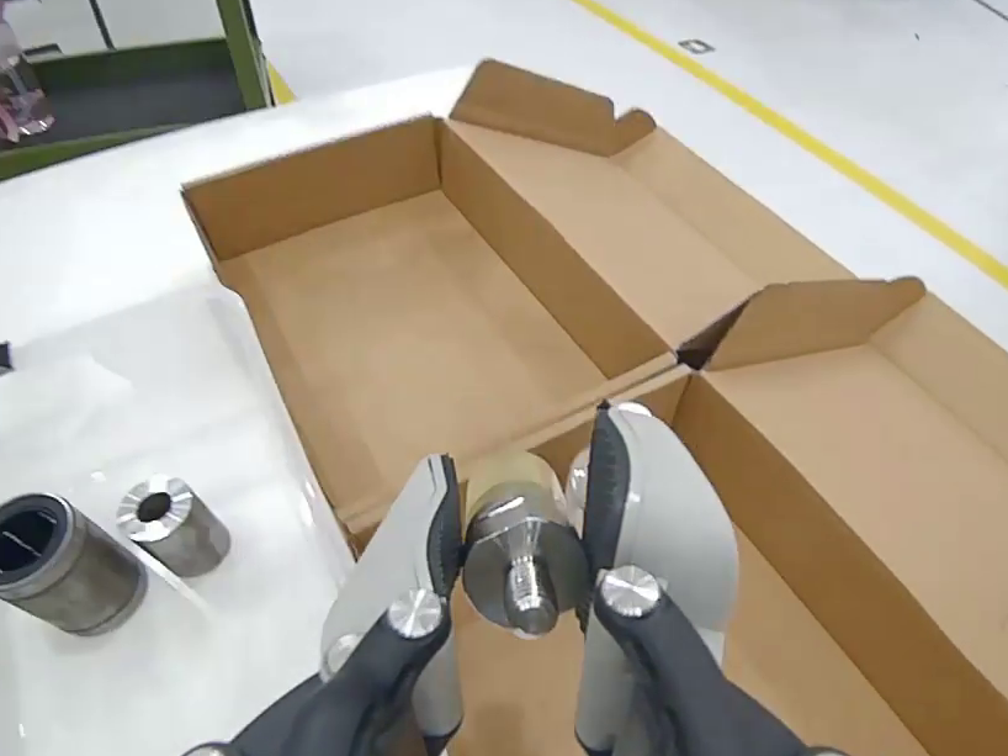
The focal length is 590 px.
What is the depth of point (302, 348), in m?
0.425
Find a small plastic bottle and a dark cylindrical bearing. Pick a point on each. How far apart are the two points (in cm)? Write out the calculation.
Small plastic bottle: pixel (3, 86), depth ≈ 86.3 cm
Dark cylindrical bearing: pixel (14, 551), depth ≈ 28.3 cm
Gap across the image ≈ 85.7 cm
Depth gap = 86.3 - 28.3 = 58.0 cm
Total distance = √(gap across the image² + depth gap²) = √(85.7² + 58.0²) = 103.5 cm
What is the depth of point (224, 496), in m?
0.362
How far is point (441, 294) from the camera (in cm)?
45.8
